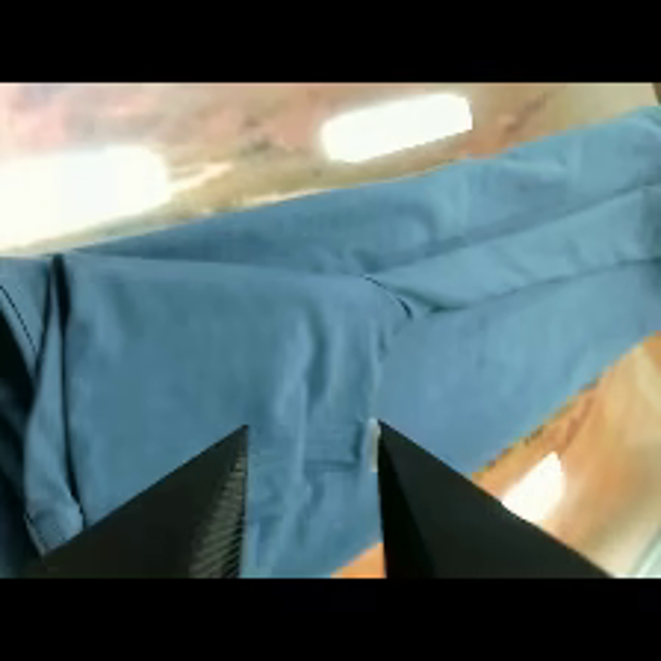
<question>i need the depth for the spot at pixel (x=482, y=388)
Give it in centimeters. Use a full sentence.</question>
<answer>The camera is separated from the spot at pixel (x=482, y=388) by 46 cm.</answer>
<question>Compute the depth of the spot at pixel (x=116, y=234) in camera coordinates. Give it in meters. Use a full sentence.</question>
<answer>The spot at pixel (x=116, y=234) lies at roughly 0.33 m from the camera.</answer>
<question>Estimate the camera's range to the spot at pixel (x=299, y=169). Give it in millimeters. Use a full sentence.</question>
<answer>The spot at pixel (x=299, y=169) has a depth from the camera of 402 mm.</answer>
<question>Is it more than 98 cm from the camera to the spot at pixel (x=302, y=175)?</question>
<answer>nope</answer>
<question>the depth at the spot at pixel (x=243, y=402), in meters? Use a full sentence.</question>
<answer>The camera sees the spot at pixel (x=243, y=402) at a depth of 0.32 m.</answer>
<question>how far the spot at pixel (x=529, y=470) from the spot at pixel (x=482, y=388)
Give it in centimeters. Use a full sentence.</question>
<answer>The distance of the spot at pixel (x=529, y=470) from the spot at pixel (x=482, y=388) is about 13 cm.</answer>
